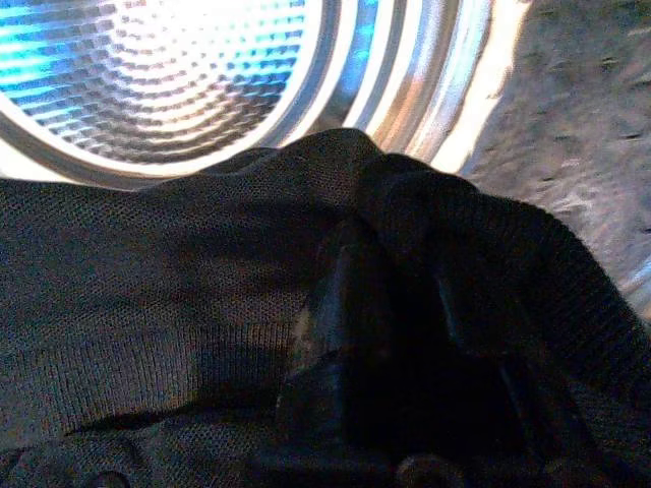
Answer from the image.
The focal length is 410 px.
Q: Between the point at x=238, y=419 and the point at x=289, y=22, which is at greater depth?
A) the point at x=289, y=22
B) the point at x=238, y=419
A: A
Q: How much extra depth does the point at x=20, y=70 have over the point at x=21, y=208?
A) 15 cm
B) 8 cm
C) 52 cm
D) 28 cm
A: D
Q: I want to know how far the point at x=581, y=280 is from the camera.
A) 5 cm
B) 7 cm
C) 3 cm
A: B
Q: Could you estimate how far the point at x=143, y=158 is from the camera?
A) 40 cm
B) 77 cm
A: A
